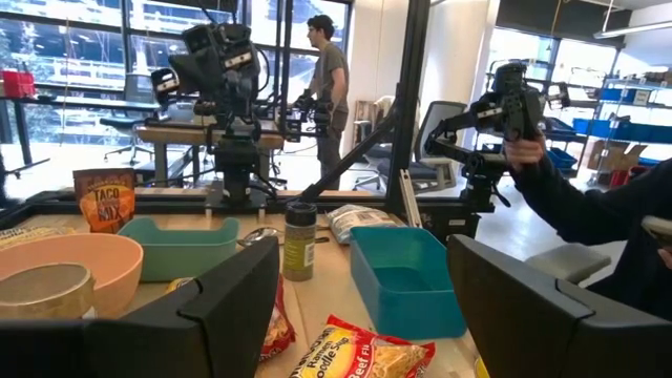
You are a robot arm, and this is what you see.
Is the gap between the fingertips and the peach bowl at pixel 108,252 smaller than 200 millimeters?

No

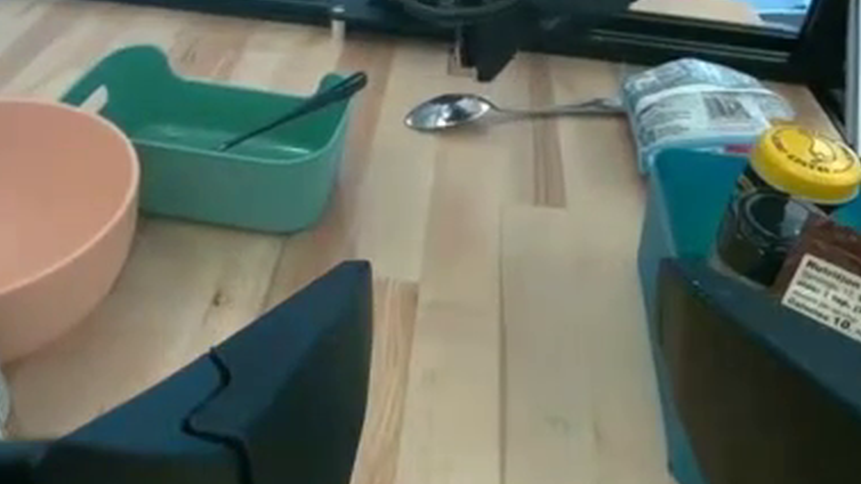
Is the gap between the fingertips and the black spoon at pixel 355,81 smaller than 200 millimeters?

No

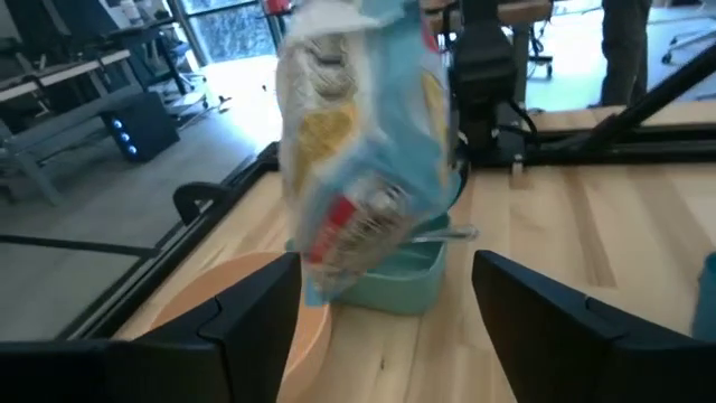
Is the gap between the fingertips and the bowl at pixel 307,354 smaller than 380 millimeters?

Yes

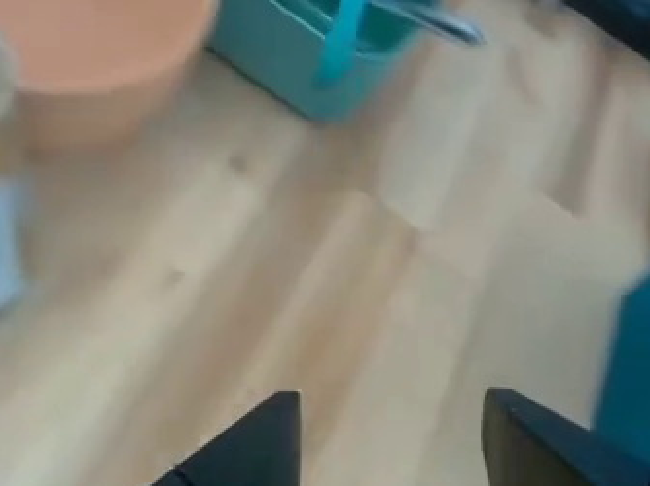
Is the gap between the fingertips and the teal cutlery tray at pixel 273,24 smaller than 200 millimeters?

No

